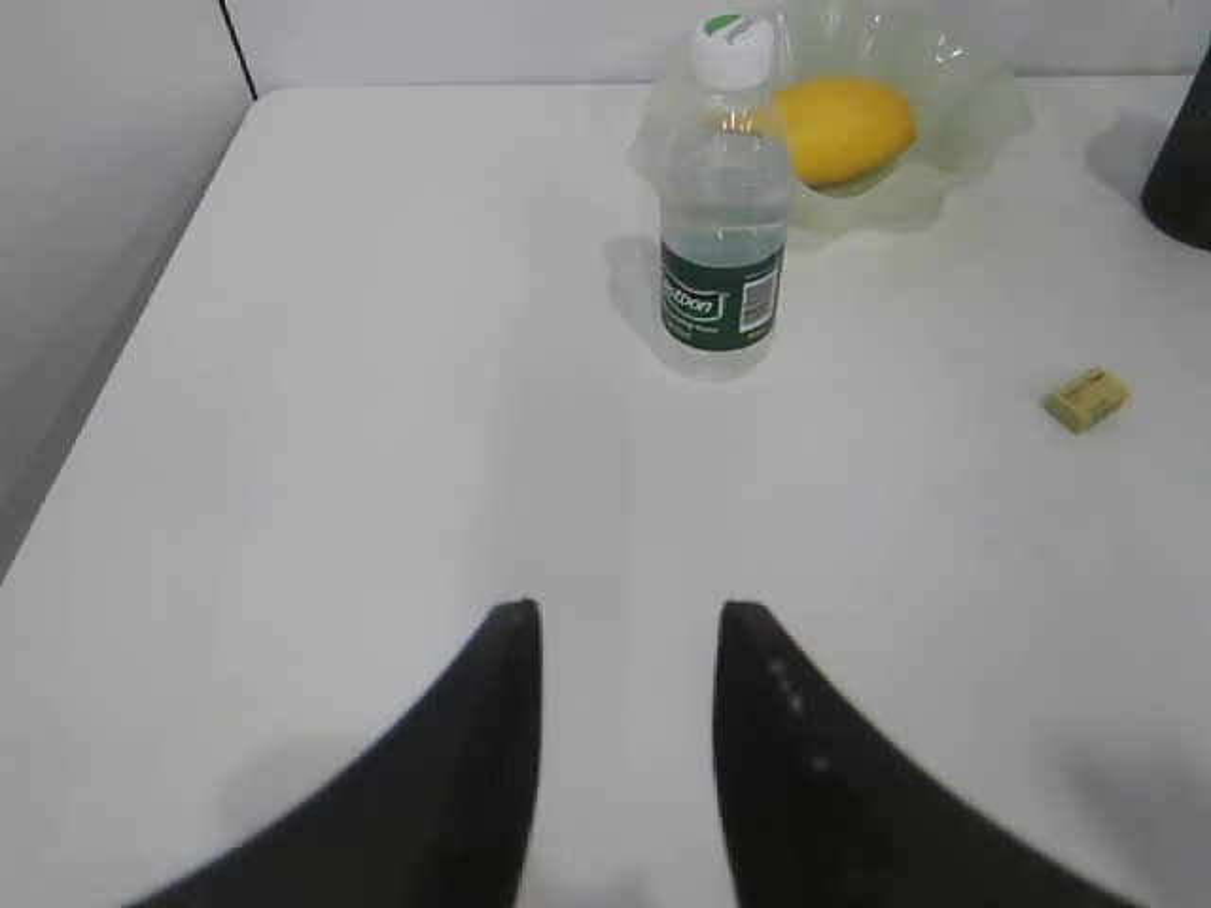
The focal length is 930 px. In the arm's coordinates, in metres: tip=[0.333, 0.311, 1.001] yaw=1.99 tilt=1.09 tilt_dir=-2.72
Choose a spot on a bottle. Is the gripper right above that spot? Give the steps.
Bottle: at (725, 184)
Spot straight below the gripper: below the image
Error right in the image ≈ 0.047 m
Error up in the image ≈ 0.277 m
Image right, in the arm's axes = (cos(yaw), sin(yaw)) = (cos(1.99), sin(1.99)) = (-0.407, 0.913)
Image up, in the arm's axes = (-sin(yaw), cos(yaw)) = (-0.913, -0.407)
Move = error right × image right + error up × image up = 0.047 × (-0.407, 0.913) + 0.277 × (-0.913, -0.407) = (-0.272, -0.070) m
Goal = tip + move = (0.333, 0.311) + (-0.272, -0.070) = (0.061, 0.241) m
Distance to move = √((-0.272)² + (-0.070)²) = 0.281 m
Lined up (within 0.02 m)? 0.281 ≥ 0.02, so no
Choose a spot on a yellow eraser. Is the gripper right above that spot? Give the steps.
Yellow eraser: at (1094, 396)
Spot straight below the gripper: below the image
Error right in the image ≈ 0.224 m
Error up in the image ≈ 0.243 m
Image right, in the arm's axes = (cos(yaw), sin(yaw)) = (cos(1.99), sin(1.99)) = (-0.407, 0.913)
Image up, in the arm's axes = (-sin(yaw), cos(yaw)) = (-0.913, -0.407)
Move = error right × image right + error up × image up = 0.224 × (-0.407, 0.913) + 0.243 × (-0.913, -0.407) = (-0.313, 0.106) m
Goal = tip + move = (0.333, 0.311) + (-0.313, 0.106) = (0.020, 0.417) m
Distance to move = √((-0.313)² + 0.106²) = 0.330 m
Lined up (within 0.02 m)? 0.330 ≥ 0.02, so no
